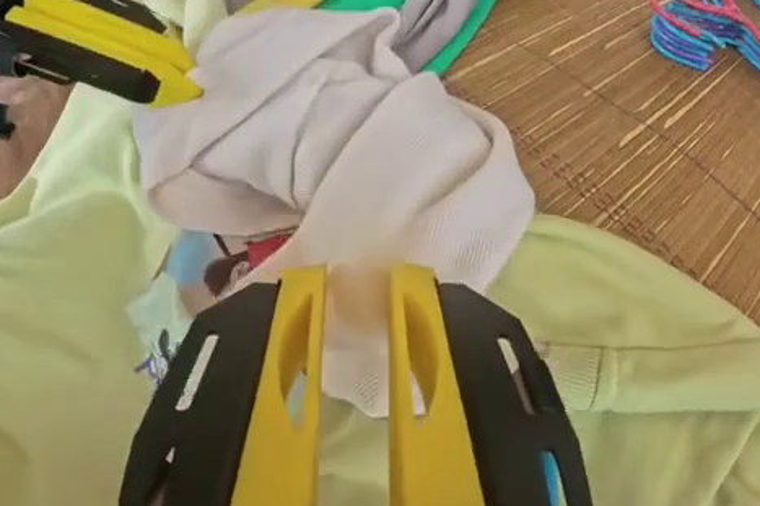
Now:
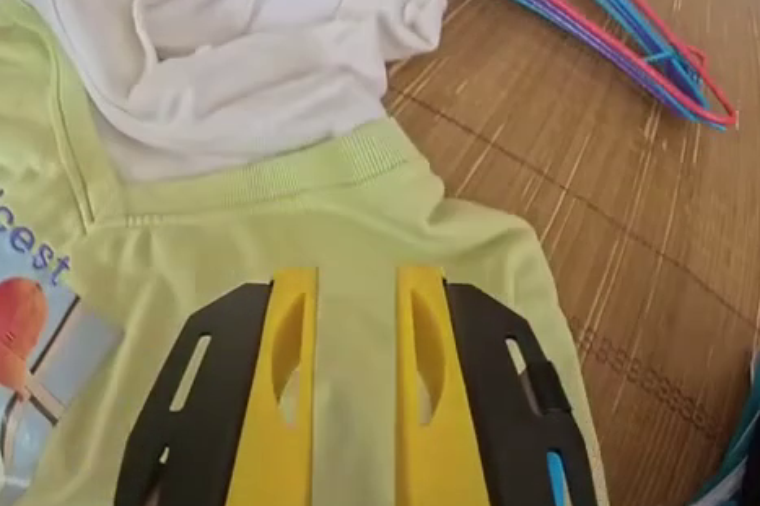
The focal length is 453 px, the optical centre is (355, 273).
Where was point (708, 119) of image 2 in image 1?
out of view
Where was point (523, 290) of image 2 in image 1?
out of view
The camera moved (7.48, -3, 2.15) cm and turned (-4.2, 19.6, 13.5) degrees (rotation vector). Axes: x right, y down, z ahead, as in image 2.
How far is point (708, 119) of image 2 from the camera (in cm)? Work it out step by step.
Match in image 1: out of view, so can't triangulate
Depth ≈ 30.9 cm
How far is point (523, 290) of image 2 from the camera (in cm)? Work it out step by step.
Match in image 1: out of view, so can't triangulate
Depth ≈ 24.2 cm
